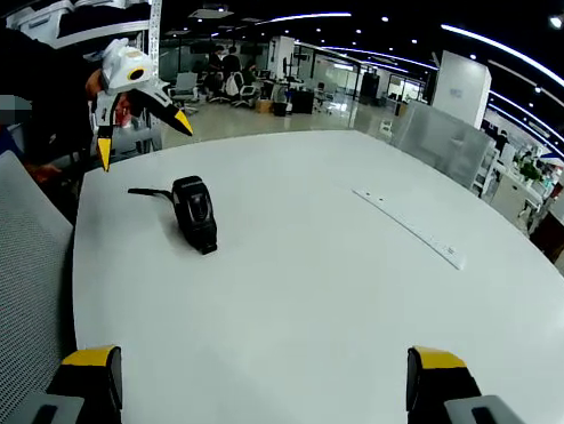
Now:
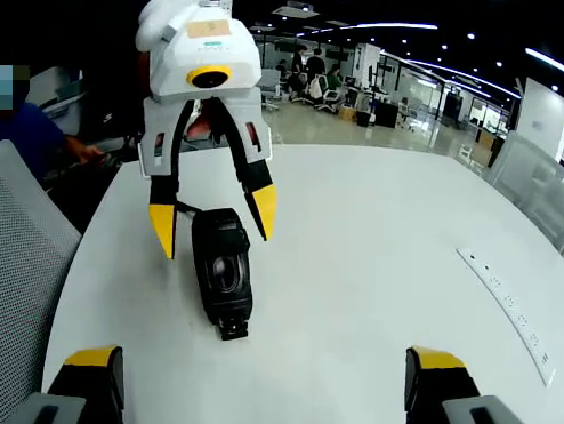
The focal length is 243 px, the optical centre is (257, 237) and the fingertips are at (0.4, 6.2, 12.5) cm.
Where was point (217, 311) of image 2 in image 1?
[197, 234]
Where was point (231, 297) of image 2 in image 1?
[204, 223]
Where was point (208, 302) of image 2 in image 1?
[190, 232]
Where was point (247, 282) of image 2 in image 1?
[212, 217]
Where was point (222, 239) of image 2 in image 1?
[195, 190]
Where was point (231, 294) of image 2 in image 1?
[204, 220]
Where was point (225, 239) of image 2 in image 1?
[196, 190]
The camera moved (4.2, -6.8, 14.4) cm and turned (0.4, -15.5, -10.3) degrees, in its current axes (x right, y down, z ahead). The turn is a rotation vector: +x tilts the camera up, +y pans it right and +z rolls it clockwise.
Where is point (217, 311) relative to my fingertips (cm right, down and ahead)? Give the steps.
In image 1: (197, 234)
Lens distortion: small
Corrected for the turn = (197, 234) rotated by (-0.4, 15.5, 10.3) degrees = (265, 231)
Disparity in y = 231 − 311 = -80 px
Pixels from centre = 231 − 237 = -6 px
Depth = (focal length × move down − pixels from centre × move ahead) / disparity = (243 × (-6.8) − (-6) × 14.4) / (-80) = (-1652.4 − (-86.4)) / (-80) = -1566 / (-80) = 19.6 cm
Right of the camera ≈ -3.3 cm
Down from the camera ≈ 6.2 cm
Offset = (right, down, depth) − fingertips = (-3.3, 6.2, 19.6) − (0.4, 6.2, 12.5) = (-3.7, 0.0, 7.1) cm
Between the fingers? no
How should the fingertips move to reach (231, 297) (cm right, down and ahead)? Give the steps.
In image 1: (204, 223)
Lens distortion: small
Corrected for the turn = (204, 223) rotated by (-0.4, 15.5, 10.3) degrees = (273, 222)
Disparity in y = 222 − 297 = -75 px
Pixels from centre = 222 − 237 = -15 px
Depth = (focal length × move down − pixels from centre × move ahead) / disparity = (243 × (-6.8) − (-15) × 14.4) / (-75) = (-1652.4 − (-216)) / (-75) = -1436.4 / (-75) = 19.2 cm
Right of the camera = (x − centre x) × depth / focal length = (231 − 257) × 19.2 / 243 = -2.1 cm
Down from the camera = (y − centre y) × depth / focal length = (297 − 237) × 19.2 / 243 = 4.7 cm
Offset = (right, down, depth) − fingertips = (-2.1, 4.7, 19.2) − (0.4, 6.2, 12.5) = (-2.5, -1.5, 6.7) cm
Between the fingers? no
